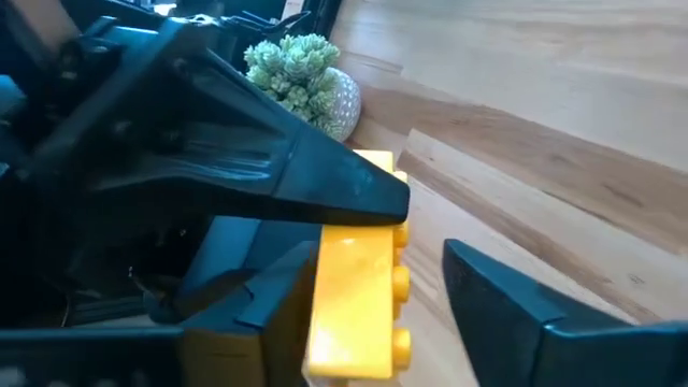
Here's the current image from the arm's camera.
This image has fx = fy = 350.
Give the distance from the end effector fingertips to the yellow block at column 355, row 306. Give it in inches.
around 1.1 in
